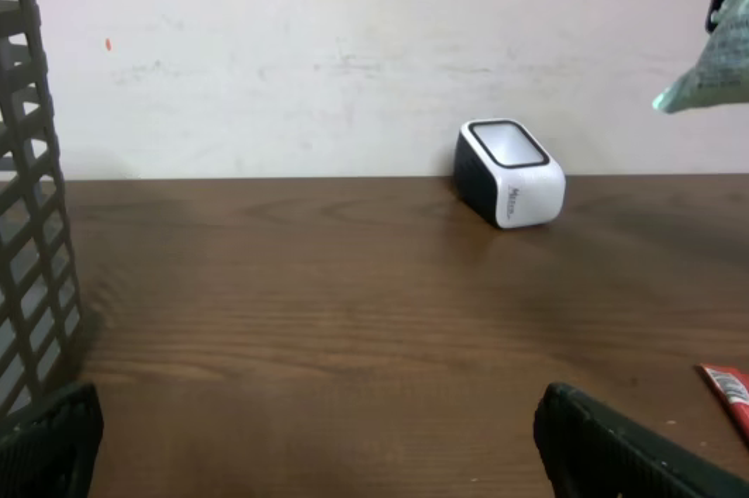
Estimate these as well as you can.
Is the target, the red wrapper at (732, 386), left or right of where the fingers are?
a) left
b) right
b
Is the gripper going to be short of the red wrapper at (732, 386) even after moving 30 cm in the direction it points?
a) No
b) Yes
a
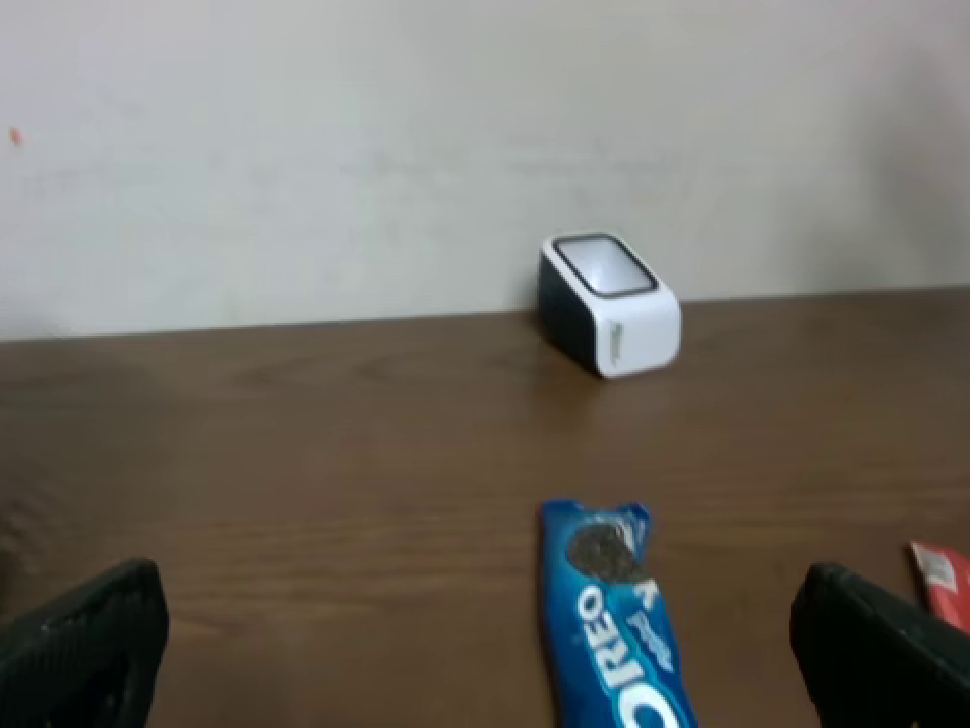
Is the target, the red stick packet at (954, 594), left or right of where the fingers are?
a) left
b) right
b
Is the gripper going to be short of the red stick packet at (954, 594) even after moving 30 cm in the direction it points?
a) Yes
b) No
b
